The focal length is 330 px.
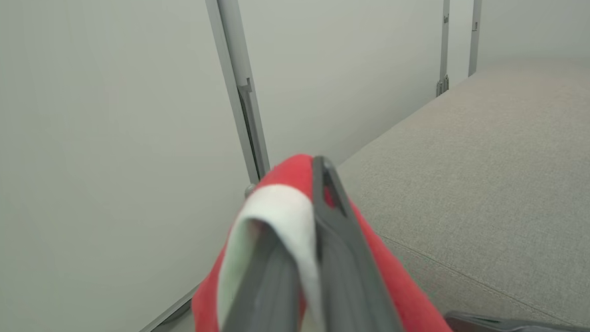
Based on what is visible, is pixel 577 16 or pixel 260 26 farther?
pixel 577 16

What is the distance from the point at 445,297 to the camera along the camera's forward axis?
405 millimetres

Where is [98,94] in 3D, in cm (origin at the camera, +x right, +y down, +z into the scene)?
(-33.1, -12.0, 55.7)

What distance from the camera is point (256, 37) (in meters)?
0.74

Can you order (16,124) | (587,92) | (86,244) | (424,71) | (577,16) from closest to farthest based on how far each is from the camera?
(16,124) → (86,244) → (587,92) → (577,16) → (424,71)

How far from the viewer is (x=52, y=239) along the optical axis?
0.56 meters

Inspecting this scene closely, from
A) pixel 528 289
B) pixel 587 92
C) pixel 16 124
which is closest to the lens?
pixel 528 289

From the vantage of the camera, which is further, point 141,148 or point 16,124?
point 141,148

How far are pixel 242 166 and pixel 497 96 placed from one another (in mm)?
657

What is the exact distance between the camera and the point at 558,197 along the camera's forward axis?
42.7 centimetres

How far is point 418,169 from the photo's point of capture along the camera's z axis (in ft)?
1.83

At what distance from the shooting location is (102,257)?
63.2 centimetres

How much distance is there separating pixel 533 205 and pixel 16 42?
2.509 feet

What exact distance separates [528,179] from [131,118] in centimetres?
67.6

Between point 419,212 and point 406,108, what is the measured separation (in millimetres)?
938

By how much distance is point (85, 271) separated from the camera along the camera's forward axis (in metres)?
0.62

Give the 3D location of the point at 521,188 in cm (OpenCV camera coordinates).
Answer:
(33.5, 3.4, 45.6)

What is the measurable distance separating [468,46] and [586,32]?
1.354 ft

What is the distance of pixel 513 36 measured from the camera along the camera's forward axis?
3.823ft

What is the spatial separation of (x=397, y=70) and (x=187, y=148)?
0.85 metres

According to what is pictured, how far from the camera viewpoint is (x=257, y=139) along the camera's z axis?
830 millimetres

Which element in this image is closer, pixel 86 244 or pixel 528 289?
pixel 528 289

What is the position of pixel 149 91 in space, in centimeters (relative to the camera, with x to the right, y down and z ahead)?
(-27.0, -13.9, 61.3)
